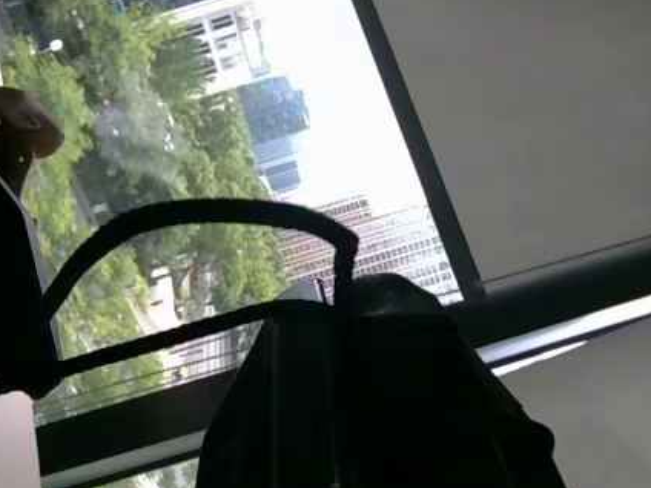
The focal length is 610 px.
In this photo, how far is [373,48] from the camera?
826mm

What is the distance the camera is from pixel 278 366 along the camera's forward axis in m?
0.073

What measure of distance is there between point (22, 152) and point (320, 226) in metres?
0.369

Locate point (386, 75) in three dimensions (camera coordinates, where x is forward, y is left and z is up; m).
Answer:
(0.814, -0.078, 0.221)

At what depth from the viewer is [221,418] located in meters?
0.069

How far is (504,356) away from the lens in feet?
2.323

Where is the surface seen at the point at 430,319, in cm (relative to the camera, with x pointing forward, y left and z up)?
(8.2, -1.4, -1.0)

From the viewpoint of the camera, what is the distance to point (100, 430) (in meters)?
0.738

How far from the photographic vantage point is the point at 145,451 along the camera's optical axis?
760 mm

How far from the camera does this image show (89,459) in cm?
74.3

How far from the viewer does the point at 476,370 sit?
2.92 inches

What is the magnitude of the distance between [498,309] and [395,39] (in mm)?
373

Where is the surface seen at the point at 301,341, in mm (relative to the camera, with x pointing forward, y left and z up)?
(77, 3, -12)

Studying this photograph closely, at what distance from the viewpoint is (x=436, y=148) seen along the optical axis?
77.4 centimetres
